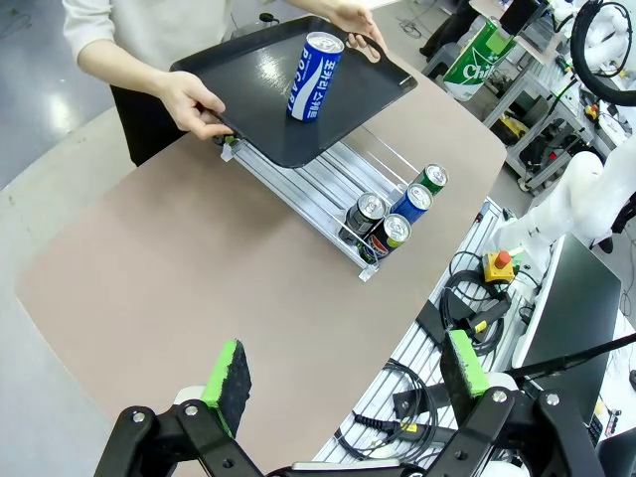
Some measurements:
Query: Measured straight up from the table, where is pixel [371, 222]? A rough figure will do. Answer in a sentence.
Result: Its height is 118 mm.
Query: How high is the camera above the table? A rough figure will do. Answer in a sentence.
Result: The camera is at 596 mm.
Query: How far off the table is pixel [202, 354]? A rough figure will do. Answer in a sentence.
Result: Its height is 0 mm.
